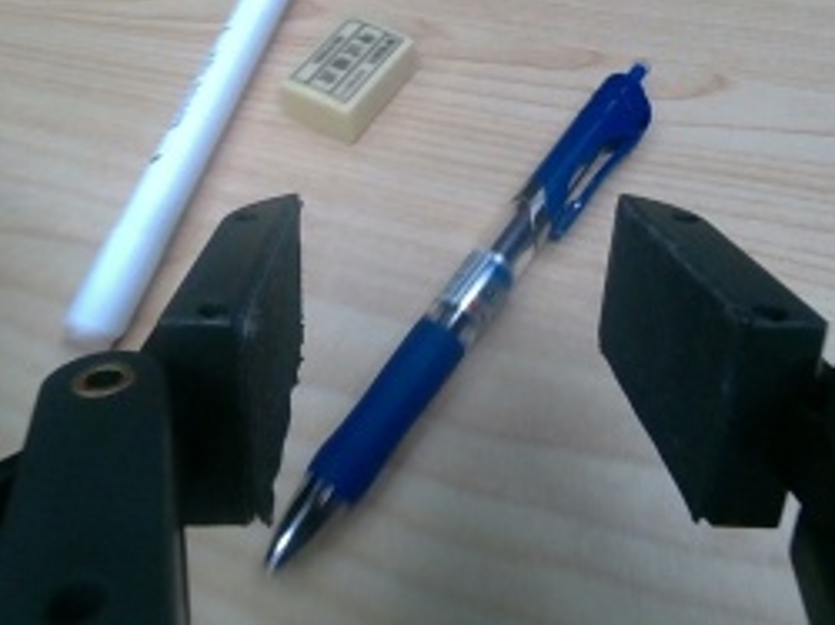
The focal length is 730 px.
Determine whether the small eraser is narrower than 1 centimeter. Answer in JSON.

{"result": false}

Could you tell me how long the small eraser is in the real world in centimetres? Answer in JSON.

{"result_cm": 3.4}

